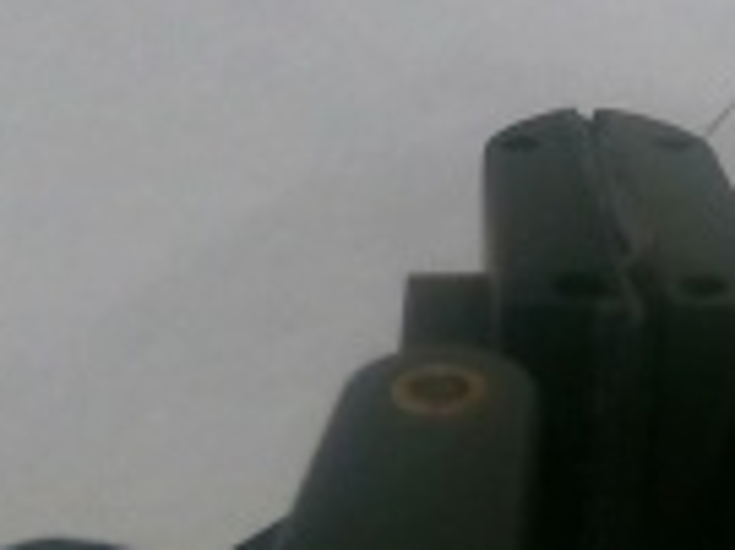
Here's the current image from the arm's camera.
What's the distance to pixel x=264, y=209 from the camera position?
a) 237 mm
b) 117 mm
b
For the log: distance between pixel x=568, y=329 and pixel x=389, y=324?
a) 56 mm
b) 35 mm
b
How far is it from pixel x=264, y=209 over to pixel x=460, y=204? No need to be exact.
19 mm
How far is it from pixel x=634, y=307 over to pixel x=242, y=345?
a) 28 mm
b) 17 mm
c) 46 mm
c
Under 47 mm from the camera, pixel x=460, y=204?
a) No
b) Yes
a
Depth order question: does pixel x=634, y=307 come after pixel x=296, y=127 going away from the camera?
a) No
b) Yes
a
